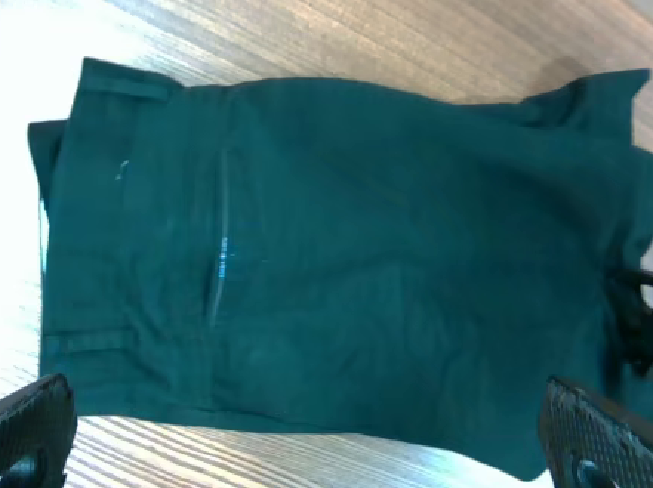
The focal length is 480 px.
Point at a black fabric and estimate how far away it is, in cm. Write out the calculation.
Pixel: (341, 243)
Edges: (46, 263), (610, 275)
Size in pixels = sqrt((610 - 46)^2 + (275 - 263)^2) = 564 px
Real size ≈ 45.1 cm
Depth = focal length * real size / size in pixels = 480 * 45.1 / 564 = 38.4 cm
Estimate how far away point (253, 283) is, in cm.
33.7
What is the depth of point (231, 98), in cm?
34.3
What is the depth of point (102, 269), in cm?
31.6
